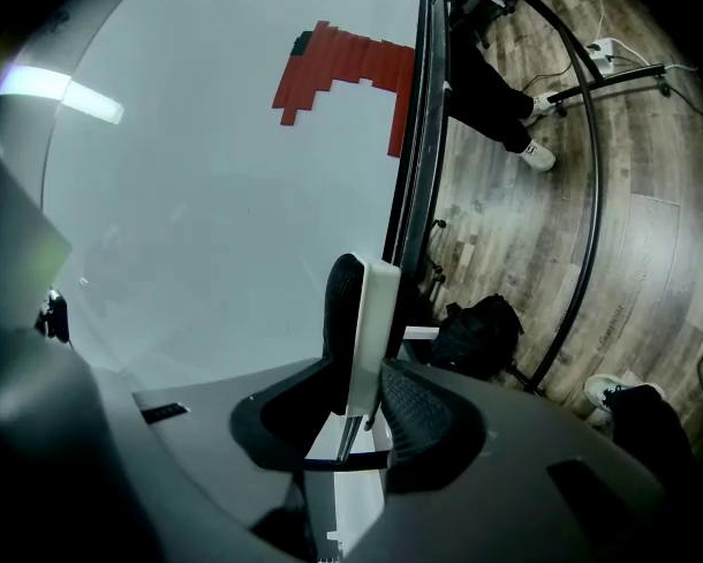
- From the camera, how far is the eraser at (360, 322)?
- Approximately 95 millimeters
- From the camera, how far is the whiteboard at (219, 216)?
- Approximately 104 millimeters
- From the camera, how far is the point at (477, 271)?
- Approximately 868 millimeters
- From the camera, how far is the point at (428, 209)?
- Approximately 91 millimeters
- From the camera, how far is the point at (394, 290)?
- Approximately 94 millimeters
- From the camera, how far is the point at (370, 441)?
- Approximately 296 millimeters
